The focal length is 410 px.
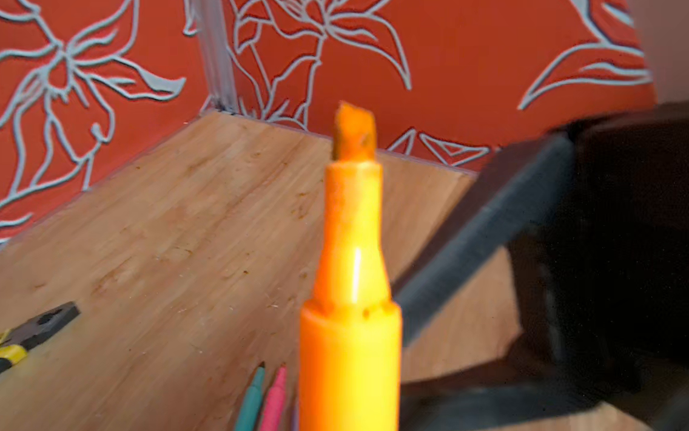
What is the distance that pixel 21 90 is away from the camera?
1.581 feet

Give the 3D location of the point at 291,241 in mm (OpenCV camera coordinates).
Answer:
(-62, 29, 474)

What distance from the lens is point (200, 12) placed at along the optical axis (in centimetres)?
70.2

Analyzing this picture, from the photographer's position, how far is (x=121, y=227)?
492 millimetres

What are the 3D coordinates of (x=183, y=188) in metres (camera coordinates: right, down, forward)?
(-0.220, -0.033, 0.554)

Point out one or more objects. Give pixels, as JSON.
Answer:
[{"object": "orange pen", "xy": [349, 395]}]

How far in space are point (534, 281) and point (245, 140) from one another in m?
0.603

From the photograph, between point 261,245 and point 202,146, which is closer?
point 261,245

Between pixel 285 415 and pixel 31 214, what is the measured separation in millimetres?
438

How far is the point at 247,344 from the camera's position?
1.208ft

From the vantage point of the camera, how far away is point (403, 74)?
0.638 meters

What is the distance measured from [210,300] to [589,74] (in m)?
0.526

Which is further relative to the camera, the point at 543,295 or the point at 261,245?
the point at 261,245

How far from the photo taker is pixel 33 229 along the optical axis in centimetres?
49.0

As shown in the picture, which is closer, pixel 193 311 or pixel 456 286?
pixel 456 286

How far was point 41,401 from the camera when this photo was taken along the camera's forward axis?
1.062 ft

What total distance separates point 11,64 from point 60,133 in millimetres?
91

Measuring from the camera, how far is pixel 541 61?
1.811 feet
